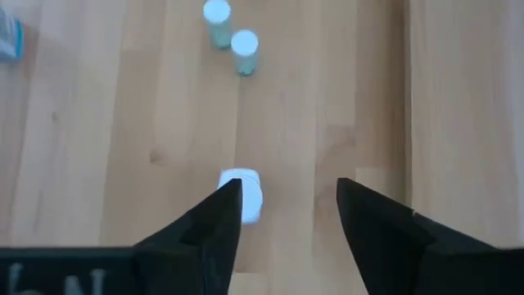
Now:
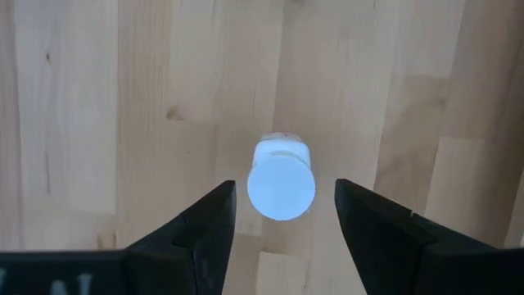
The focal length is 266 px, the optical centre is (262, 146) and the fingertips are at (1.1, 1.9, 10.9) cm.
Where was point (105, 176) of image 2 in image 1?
[90, 212]
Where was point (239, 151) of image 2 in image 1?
[206, 184]
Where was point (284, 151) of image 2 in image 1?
[247, 175]
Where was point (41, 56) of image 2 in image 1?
[48, 117]
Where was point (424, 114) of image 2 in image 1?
[342, 151]
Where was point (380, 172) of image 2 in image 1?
[316, 196]
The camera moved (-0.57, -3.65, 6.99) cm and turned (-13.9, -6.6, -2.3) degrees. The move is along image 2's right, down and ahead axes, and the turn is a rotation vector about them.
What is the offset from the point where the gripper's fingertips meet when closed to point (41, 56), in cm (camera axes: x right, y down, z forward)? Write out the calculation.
In image 1: (48, 117)
Lens distortion: small
Without the rotation = (48, 117) rotated by (13.9, 6.6, 2.3) degrees = (86, 46)
Disparity in x = 86 - 41 = 45 px
Pixels from centre = 86 - 262 = -176 px
Depth = (focal length * move right - pixels from centre * move ahead) / disparity = (266 * (-0.57) - (-176) * 6.99) / 45 = (-151.62 - (-1230.24)) / 45 = 1078.62 / 45 = 24.0 cm
Right of the camera: about -20.2 cm
Down from the camera: about -8.2 cm
From the fingertips = (right, down, depth) - fingertips = (-20.2, -8.2, 24.0) - (1.1, 1.9, 10.9) = (-21.3, -10.1, 13.1) cm
Between the fingers? no
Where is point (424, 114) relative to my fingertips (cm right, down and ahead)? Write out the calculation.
In image 1: (342, 151)
Lens distortion: small
Without the rotation = (342, 151) rotated by (13.9, 6.6, 2.3) degrees = (380, 88)
Disparity in x = 380 - 424 = -44 px
Pixels from centre = 380 - 262 = 118 px
Depth = (focal length * move right - pixels from centre * move ahead) / disparity = (266 * (-0.57) - 118 * 6.99) / (-44) = (-151.62 - 824.82) / (-44) = -976.44 / (-44) = 22.2 cm
Right of the camera: about 13.7 cm
Down from the camera: about -2.7 cm
From the fingertips = (right, down, depth) - fingertips = (13.7, -2.7, 22.2) - (1.1, 1.9, 10.9) = (12.6, -4.6, 11.3) cm
Between the fingers? no
